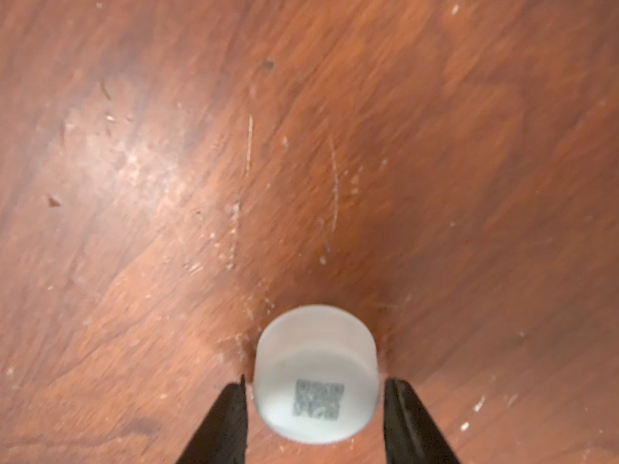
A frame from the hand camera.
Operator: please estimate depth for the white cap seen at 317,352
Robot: 86 mm
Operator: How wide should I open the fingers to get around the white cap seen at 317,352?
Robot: 28 mm
